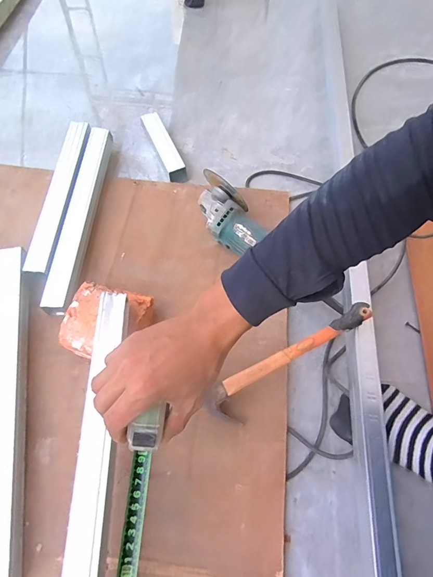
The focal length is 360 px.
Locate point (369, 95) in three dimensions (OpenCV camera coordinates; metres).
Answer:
(0.371, -0.469, 0.871)

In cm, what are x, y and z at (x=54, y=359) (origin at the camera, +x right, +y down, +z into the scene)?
(-24.5, 10.7, 54.2)

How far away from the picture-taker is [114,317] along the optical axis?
0.475m

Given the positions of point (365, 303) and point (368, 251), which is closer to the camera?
point (368, 251)

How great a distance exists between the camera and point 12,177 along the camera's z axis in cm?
69.6

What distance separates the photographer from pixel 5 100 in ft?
2.722

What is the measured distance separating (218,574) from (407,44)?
126.7 centimetres

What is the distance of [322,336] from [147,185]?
442 millimetres

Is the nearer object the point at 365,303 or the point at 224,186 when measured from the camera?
the point at 365,303

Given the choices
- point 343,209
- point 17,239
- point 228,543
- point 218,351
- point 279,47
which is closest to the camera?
point 343,209

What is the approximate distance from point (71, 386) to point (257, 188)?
0.489m

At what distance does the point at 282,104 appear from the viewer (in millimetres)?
849

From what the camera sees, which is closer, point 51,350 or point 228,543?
point 228,543

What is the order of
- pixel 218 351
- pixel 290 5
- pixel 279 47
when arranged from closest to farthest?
pixel 218 351
pixel 279 47
pixel 290 5

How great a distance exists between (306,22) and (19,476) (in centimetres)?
127.4

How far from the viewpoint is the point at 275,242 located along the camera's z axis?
0.998ft

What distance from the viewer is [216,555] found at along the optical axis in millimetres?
437

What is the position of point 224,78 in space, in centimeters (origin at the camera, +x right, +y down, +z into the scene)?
(1.8, -51.3, 87.3)

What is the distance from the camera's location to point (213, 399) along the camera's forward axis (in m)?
0.493

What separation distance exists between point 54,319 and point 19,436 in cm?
17.3

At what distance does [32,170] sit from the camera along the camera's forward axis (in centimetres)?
71.3

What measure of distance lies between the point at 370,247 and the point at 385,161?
6.6cm

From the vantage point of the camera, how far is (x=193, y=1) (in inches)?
41.03
